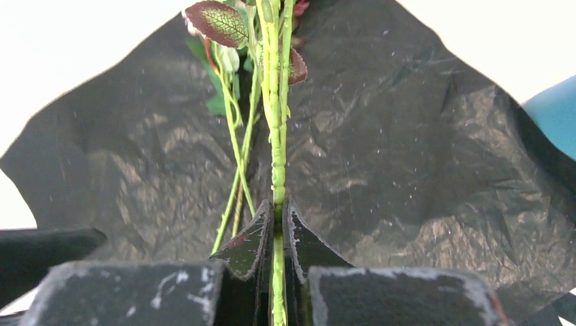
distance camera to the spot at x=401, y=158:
31.7 cm
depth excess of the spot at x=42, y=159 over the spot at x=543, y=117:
16.5 cm
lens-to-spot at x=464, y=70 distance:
31.2 cm
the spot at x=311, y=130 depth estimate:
34.3 cm
